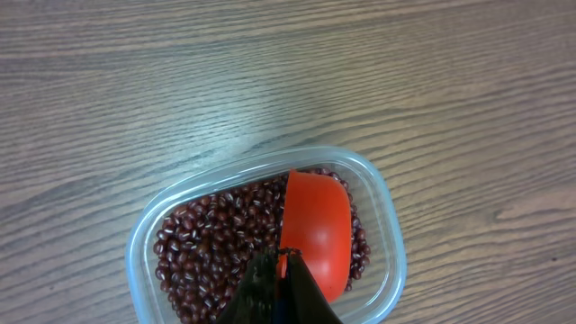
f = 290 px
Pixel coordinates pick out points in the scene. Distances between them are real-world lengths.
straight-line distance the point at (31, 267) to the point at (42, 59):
15.4 centimetres
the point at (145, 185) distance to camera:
22.6 centimetres
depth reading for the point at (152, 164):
22.8 centimetres
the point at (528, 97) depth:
28.9 centimetres
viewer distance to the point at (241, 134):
24.0 centimetres
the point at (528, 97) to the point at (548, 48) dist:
5.8 centimetres
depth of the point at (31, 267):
21.1 centimetres
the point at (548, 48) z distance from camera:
29.6 centimetres
